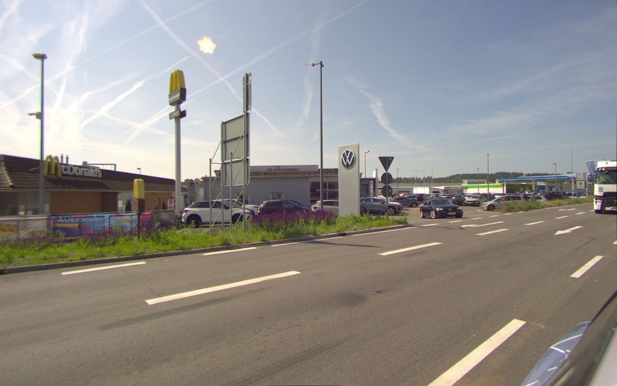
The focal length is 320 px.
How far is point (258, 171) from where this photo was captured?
29.6 meters

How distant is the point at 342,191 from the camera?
55.1ft

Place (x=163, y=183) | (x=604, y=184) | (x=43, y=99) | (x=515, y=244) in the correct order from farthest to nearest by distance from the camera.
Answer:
(x=163, y=183), (x=604, y=184), (x=43, y=99), (x=515, y=244)

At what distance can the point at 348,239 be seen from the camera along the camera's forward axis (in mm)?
10723

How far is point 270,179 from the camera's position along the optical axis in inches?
1154

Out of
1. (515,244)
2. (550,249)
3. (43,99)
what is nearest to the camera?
(550,249)

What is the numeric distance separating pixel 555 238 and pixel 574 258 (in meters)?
3.98

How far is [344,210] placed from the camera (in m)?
16.8

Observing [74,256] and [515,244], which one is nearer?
[74,256]

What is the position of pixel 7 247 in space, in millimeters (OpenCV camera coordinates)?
(-7600, 1435, 8161)

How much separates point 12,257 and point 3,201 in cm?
1353

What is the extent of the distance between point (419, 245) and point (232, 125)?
25.2 ft

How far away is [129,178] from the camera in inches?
1237

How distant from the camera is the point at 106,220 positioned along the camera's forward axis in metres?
14.7

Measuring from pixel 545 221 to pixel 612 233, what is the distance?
532 cm

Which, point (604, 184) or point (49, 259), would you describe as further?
point (604, 184)

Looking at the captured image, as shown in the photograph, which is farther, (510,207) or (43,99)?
(510,207)

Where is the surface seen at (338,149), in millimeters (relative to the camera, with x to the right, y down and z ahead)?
(1824, -2061, 16932)

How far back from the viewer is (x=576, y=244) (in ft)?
30.3

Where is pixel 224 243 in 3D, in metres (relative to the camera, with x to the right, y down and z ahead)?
(-2.31, 1.49, 9.17)

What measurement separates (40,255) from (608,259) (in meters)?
13.1

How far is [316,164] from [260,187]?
5.67m

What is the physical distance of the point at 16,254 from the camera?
7921 millimetres
